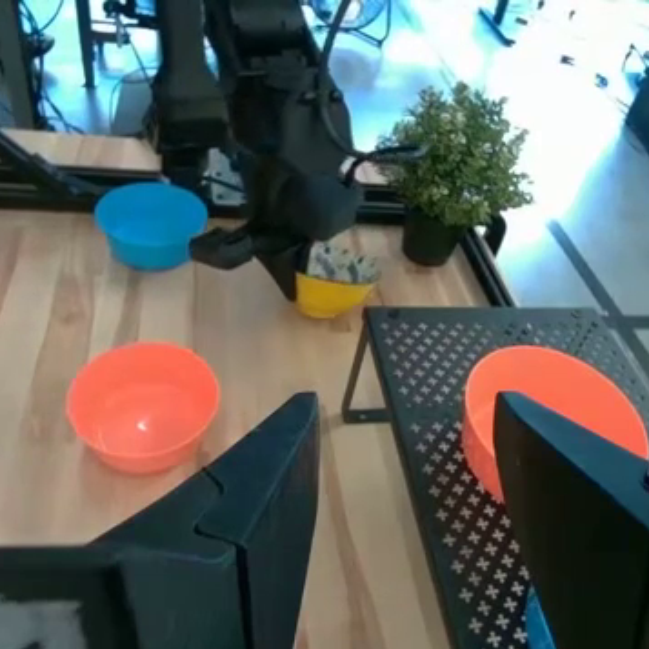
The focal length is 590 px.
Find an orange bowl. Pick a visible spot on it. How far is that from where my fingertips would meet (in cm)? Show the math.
Where the fingertips would meet: at (421, 425), depth ≈ 10.9 cm
Orange bowl: at (142, 391), depth ≈ 52.6 cm
Forward = object depth - fingertip depth = 52.6 - 10.9 = 41.7 cm
Right of the fingertips ≈ -20.8 cm
Down from the fingertips ≈ 4.1 cm
Distance = √(forward² + right² + down²) = √(41.7² + (-20.8)² + 4.1²) = 46.8 cm
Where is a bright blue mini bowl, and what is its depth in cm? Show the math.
Location: (151, 215)
Edge pixels: (99, 226), (204, 226)
Size in the image = 204 - 99 = 105 px
Actual size ≈ 11.3 cm
Distance from the camera = focal length × actual size / size in the image = 590 × 11.3 / 105 = 63.5 cm
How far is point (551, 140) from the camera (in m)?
3.395
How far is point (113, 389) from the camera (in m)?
0.511
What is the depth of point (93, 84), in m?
2.724
